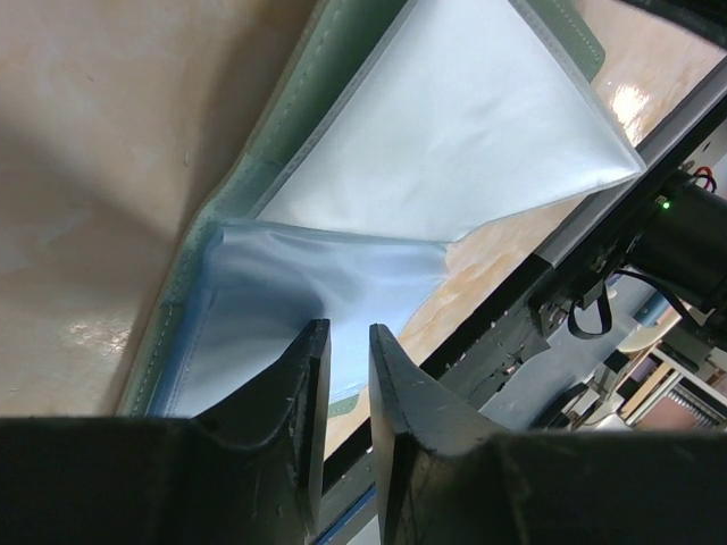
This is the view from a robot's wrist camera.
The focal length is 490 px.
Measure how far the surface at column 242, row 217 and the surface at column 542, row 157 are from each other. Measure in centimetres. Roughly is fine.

12 cm.

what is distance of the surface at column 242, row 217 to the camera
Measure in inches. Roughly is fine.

4 in.

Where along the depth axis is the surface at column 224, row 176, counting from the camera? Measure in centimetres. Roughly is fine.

10 cm.

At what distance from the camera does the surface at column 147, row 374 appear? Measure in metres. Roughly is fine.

0.12 m.

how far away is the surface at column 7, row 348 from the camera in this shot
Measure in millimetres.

92 mm.

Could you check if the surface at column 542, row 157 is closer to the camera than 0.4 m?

Yes.

